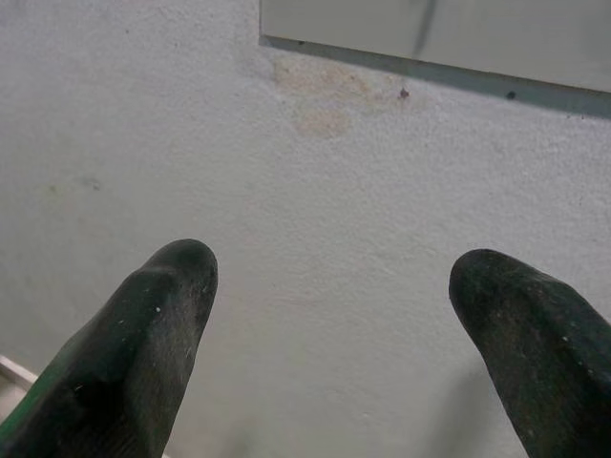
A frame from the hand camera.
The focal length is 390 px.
Tell me the distance between the camera and the surface at (183, 335).
(A) 7.9 cm (B) 3.8 cm (C) 5.5 cm
=> A
please estimate depth for the surface at (196, 53)
(A) 6.2 cm (B) 25.5 cm (C) 12.5 cm (D) 51.7 cm
=> B
I need to know which is nearer the camera, the surface at (585, 247) or the surface at (520, 74).
(A) the surface at (585, 247) (B) the surface at (520, 74)
=> B
Give me the depth of the surface at (189, 343).
(A) 5.5 cm (B) 3.7 cm (C) 8.3 cm (D) 12.5 cm
=> C
I'd like the distance from the camera to the surface at (320, 162).
(A) 25.3 cm (B) 15.2 cm
=> A
